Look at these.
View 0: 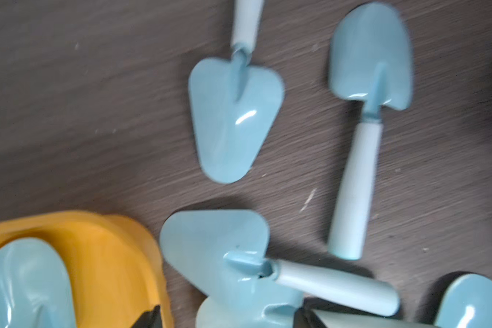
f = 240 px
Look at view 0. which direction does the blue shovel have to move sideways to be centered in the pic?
right
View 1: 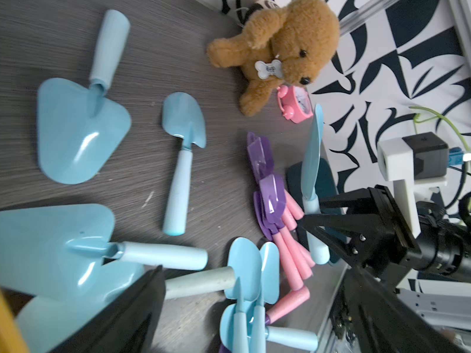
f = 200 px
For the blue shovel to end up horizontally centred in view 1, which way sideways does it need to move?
right
